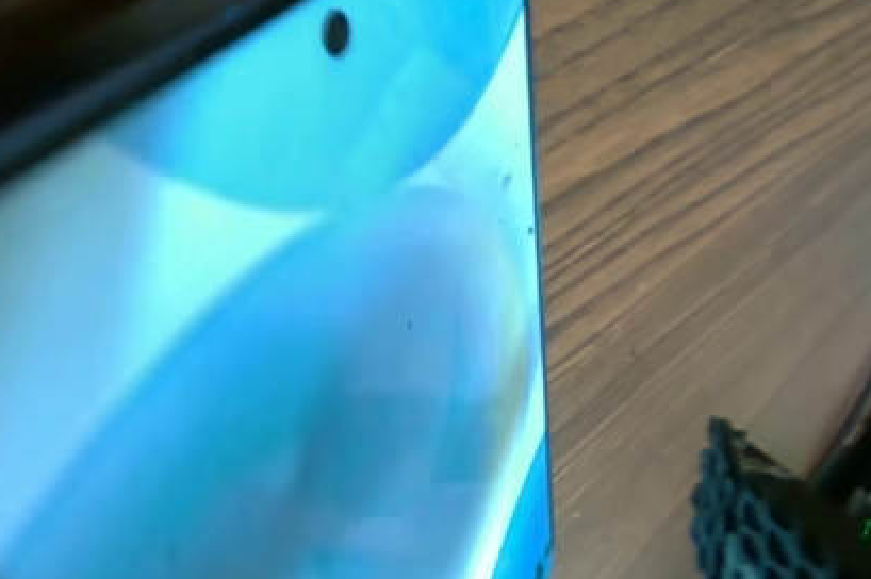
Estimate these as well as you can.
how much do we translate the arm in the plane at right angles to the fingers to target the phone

2.6 cm left, 4.0 cm up

